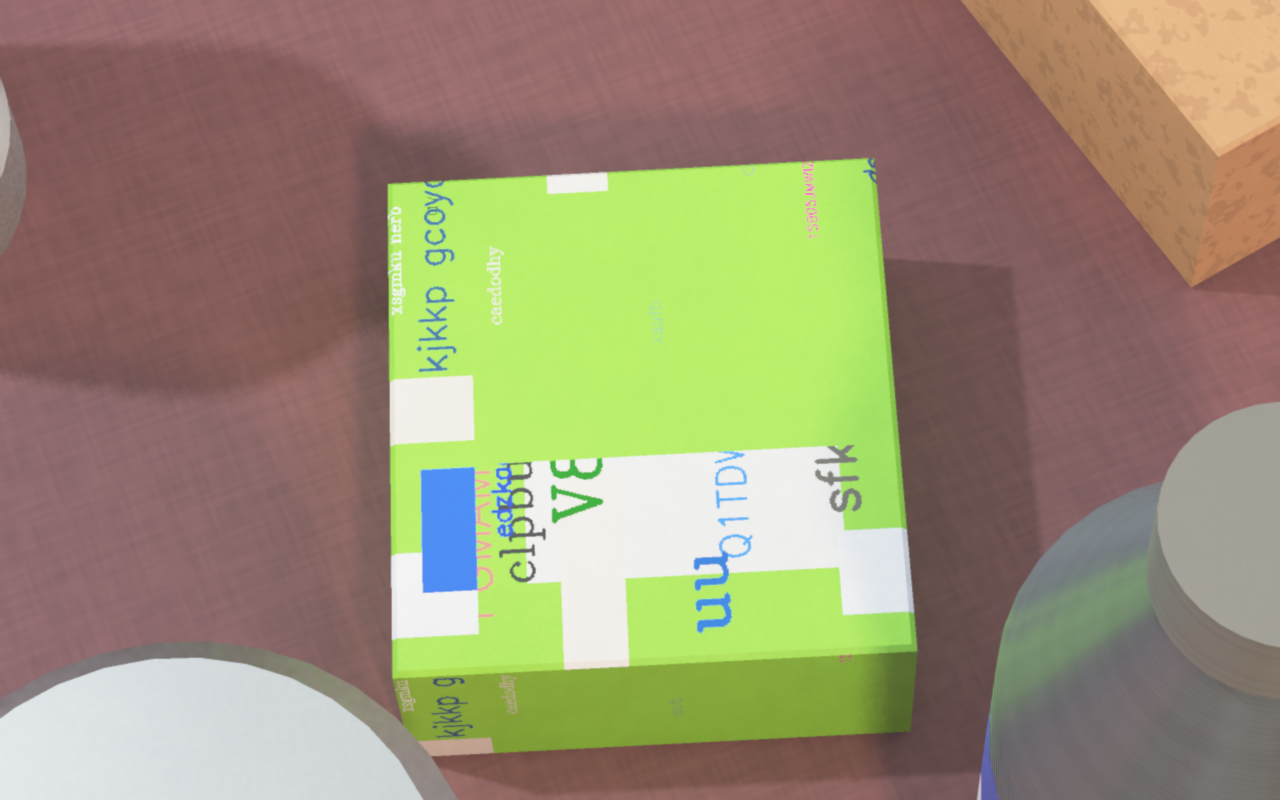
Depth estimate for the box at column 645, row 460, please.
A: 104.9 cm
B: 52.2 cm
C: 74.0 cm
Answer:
B
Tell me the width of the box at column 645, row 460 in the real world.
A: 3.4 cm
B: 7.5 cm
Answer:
B
